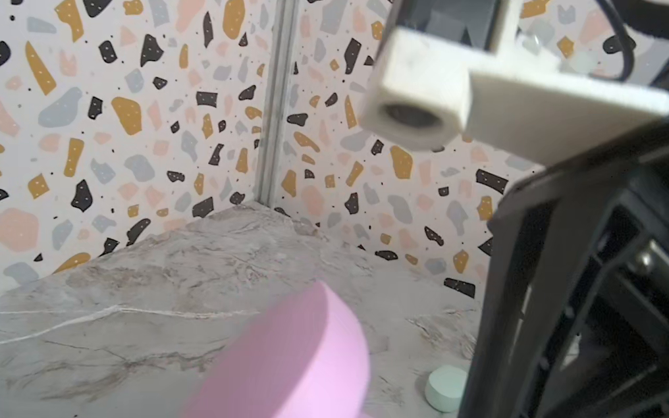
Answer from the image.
What's the range from the camera to the point at [430, 64]?
roughly 0.135 m
Let me know the depth of the point at [32, 44].
roughly 0.483 m
Report the depth value at the point at [396, 278].
roughly 0.747 m
Tell me which of the point at [615, 332] and the point at [178, 269] is more distant from the lens.
the point at [178, 269]
How far is the point at [635, 368] from me, looking through this camera?
roughly 0.144 m
